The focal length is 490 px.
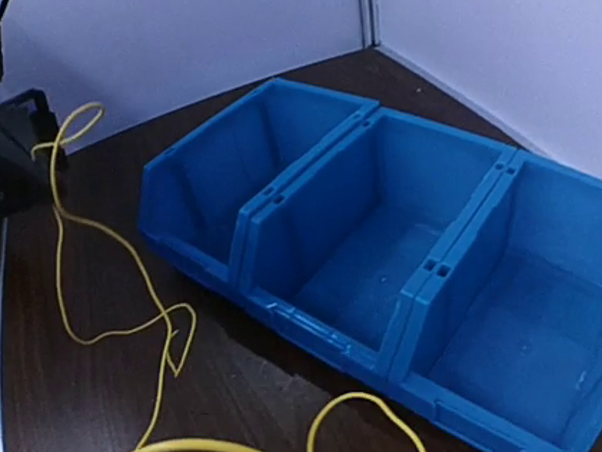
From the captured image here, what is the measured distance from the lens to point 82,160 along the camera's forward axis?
29.09 inches

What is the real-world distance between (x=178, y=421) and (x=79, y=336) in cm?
16.3

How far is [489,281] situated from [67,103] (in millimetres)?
714

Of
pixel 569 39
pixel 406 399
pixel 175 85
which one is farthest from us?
pixel 175 85

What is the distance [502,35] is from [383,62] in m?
0.27

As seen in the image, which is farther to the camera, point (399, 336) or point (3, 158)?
point (399, 336)

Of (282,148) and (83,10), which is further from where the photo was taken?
(83,10)

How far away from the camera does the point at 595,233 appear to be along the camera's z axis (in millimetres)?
389

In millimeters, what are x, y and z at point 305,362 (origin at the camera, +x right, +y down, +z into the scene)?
(4, 120, 416)

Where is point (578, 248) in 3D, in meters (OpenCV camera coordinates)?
(0.264, 0.018, 0.410)

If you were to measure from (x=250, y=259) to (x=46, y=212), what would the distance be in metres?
0.42

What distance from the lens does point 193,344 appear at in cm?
44.6

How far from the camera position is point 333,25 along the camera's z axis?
2.931ft

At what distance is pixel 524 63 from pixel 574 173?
0.27 metres

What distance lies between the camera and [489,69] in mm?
658

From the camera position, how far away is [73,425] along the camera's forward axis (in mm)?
392

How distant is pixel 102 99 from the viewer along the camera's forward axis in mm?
782

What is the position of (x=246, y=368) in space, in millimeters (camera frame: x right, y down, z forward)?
(-49, 127, 420)

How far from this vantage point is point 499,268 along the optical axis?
45.4 centimetres

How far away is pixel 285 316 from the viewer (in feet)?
1.28

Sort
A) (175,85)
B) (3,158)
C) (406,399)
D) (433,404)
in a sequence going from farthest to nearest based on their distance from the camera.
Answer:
(175,85) > (406,399) > (433,404) > (3,158)

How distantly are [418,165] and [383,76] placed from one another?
13.99 inches

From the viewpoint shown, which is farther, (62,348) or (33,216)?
(33,216)
